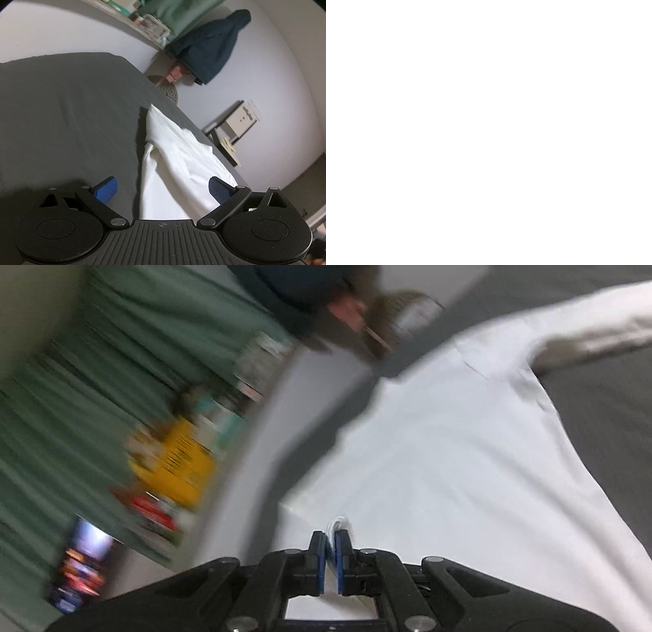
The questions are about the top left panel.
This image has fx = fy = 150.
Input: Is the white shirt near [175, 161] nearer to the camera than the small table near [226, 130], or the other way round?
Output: The white shirt, it seems.
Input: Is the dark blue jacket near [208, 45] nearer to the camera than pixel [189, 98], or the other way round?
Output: The dark blue jacket near [208, 45], it seems.
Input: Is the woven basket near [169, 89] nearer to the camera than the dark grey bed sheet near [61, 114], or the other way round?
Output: The dark grey bed sheet, it seems.
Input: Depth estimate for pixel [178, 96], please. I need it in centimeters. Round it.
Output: Depth: 178 centimeters.
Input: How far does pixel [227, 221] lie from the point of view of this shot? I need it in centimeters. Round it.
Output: Roughly 6 centimeters.
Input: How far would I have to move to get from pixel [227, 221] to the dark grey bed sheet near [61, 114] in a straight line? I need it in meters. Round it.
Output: roughly 0.21 meters
